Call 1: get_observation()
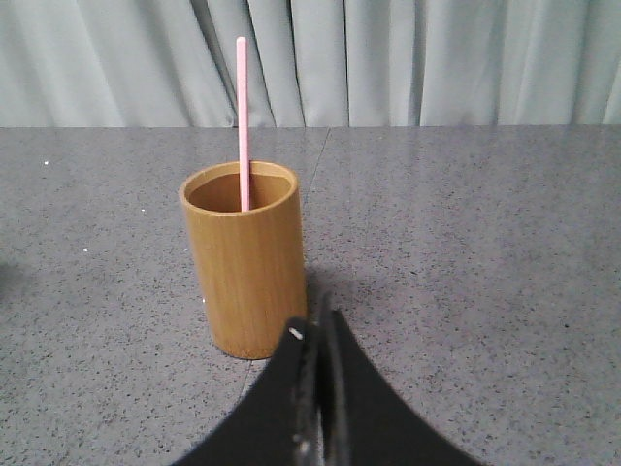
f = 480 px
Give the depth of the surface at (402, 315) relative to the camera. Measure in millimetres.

393 millimeters

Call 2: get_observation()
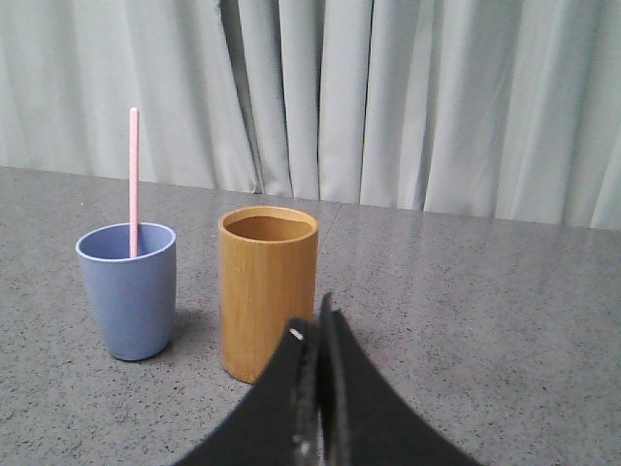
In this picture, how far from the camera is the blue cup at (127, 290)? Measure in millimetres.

382 millimeters

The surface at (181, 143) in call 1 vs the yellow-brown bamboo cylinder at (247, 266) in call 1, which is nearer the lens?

The yellow-brown bamboo cylinder at (247, 266) in call 1

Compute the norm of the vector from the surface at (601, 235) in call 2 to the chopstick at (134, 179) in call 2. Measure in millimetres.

667 millimeters

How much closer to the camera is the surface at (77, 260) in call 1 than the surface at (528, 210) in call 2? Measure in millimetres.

272 millimeters

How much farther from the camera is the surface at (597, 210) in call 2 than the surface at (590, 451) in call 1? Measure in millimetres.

457 millimeters

